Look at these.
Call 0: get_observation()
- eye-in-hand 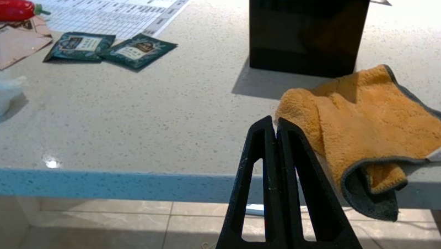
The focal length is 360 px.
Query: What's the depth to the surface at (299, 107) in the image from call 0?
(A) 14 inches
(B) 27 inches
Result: A
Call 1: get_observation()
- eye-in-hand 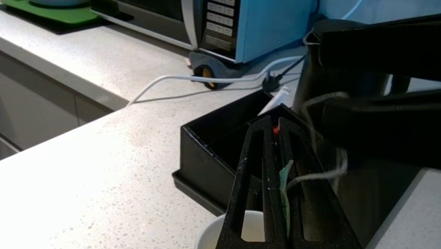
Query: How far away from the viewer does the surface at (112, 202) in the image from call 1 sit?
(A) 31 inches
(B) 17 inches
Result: B
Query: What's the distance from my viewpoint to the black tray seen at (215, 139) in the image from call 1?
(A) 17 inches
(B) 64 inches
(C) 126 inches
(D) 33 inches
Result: A
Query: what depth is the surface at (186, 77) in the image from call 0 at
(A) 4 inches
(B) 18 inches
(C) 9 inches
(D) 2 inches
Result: B
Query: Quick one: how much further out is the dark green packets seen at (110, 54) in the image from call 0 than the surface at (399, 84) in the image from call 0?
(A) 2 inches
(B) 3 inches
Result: B
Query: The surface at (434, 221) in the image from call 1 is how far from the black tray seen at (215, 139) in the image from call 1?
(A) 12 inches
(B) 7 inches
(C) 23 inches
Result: A
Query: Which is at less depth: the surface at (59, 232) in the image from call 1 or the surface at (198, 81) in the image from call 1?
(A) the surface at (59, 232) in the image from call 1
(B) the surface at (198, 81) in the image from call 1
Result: A
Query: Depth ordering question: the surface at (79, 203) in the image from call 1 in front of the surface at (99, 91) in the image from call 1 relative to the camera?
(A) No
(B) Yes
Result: B
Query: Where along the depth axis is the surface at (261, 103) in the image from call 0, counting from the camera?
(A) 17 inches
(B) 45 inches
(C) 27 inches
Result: A
